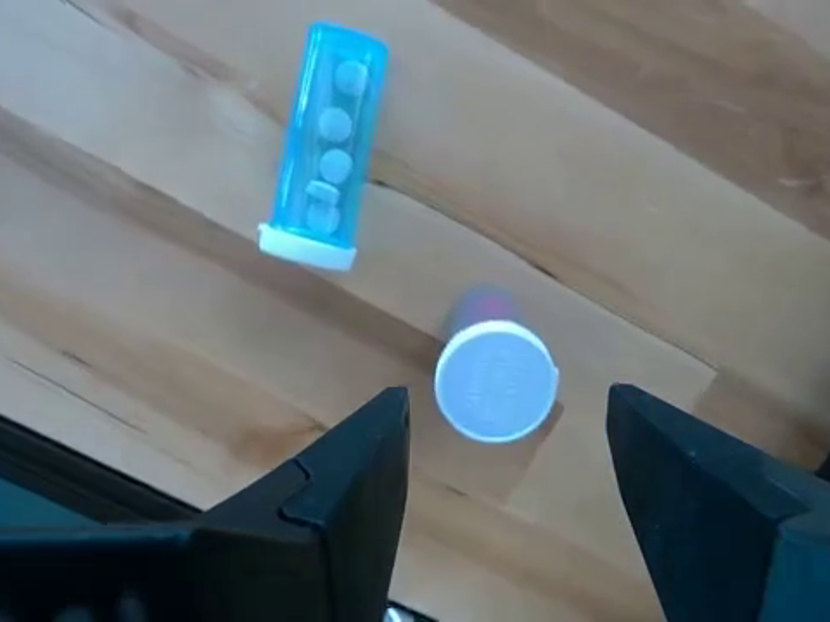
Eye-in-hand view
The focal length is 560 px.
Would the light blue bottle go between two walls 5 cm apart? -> Yes.
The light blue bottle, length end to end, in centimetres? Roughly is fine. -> 7
